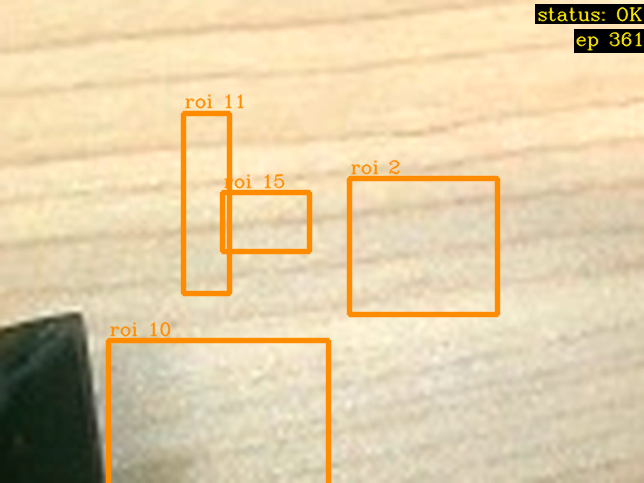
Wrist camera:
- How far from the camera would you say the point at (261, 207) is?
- 11.5 centimetres
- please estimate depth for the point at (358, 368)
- 10.4 centimetres
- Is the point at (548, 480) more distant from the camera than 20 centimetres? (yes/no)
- No
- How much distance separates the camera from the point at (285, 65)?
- 12.3 centimetres
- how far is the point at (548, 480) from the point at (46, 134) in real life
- 6.7 centimetres
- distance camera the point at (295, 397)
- 10.4 centimetres
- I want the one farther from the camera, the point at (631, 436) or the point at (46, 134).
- The point at (46, 134)
